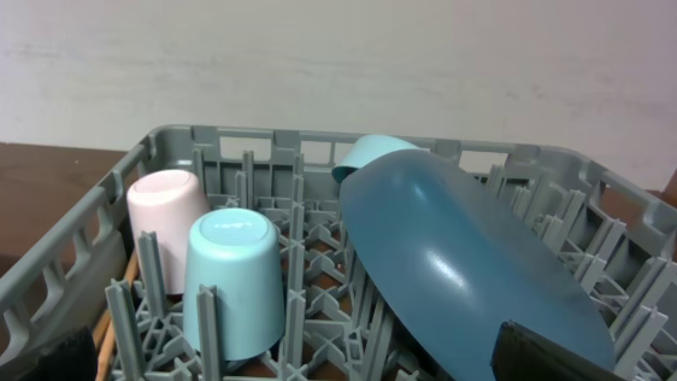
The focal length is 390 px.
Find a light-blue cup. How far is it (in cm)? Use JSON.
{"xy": [233, 253], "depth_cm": 23.2}
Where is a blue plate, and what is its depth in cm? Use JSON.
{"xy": [465, 273], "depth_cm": 18.3}
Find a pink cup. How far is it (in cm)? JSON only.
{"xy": [166, 194], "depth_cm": 29.4}
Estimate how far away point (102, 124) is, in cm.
61.0
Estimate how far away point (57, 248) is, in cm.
24.9
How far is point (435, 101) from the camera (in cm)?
56.7
